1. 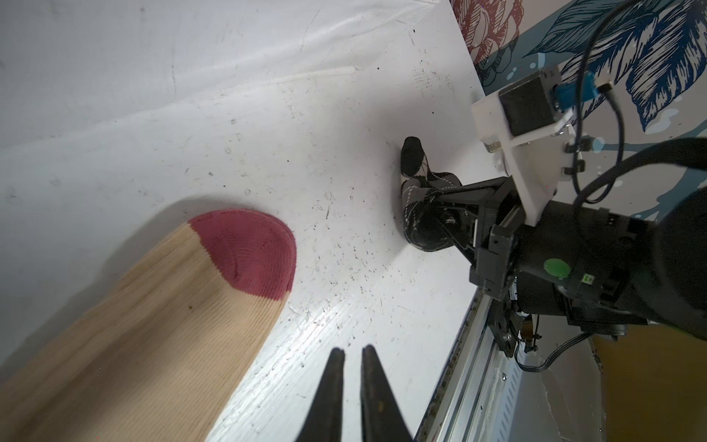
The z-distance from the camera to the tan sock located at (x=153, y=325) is 12.1 centimeters.
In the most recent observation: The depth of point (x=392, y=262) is 25.0 centimeters.
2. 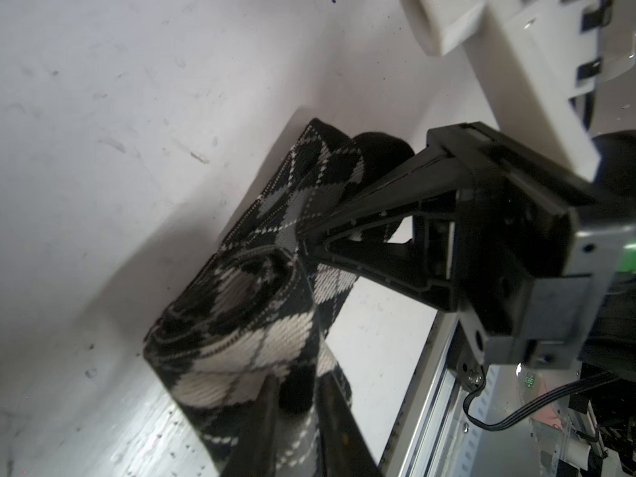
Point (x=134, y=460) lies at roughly 10.6 centimeters from the camera.
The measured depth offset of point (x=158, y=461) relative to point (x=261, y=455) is 5.1 centimeters.
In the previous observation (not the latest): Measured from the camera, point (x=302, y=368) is 17.5 centimeters away.
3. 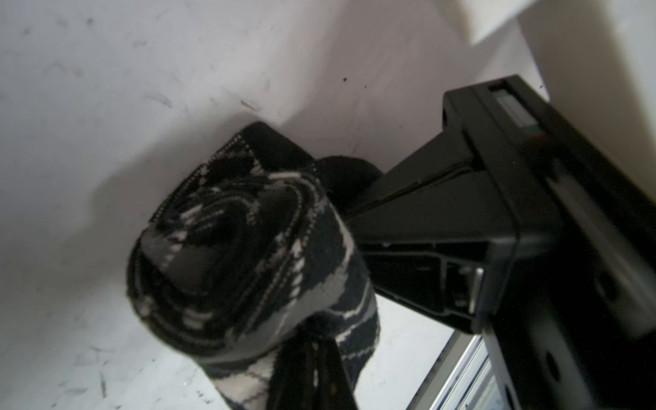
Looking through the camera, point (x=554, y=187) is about 7.1 centimeters away.
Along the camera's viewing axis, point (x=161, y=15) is 7.5 centimeters out.
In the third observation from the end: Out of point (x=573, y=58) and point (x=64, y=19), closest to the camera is point (x=64, y=19).
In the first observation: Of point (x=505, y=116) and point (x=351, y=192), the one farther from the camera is point (x=351, y=192).
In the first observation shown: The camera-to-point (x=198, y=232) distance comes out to 13.4 centimeters.
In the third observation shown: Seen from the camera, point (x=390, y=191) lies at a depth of 9.2 centimeters.
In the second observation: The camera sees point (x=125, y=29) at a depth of 9.2 centimeters.
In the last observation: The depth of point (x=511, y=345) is 8.9 centimeters.
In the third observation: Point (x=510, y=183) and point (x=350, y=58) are 7.9 centimeters apart.
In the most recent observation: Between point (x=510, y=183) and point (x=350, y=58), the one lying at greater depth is point (x=350, y=58).
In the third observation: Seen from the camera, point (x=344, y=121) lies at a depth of 12.0 centimeters.
